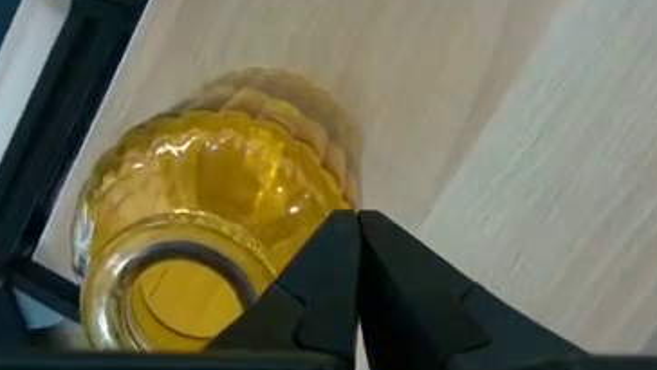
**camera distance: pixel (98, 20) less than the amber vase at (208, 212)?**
no

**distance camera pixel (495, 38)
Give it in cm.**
about 17.4 centimeters

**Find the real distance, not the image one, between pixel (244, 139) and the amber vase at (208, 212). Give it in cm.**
about 2.1 centimeters

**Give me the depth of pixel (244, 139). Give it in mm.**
about 143 millimeters

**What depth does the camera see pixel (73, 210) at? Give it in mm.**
about 206 millimeters

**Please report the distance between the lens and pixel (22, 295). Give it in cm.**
about 23.0 centimeters

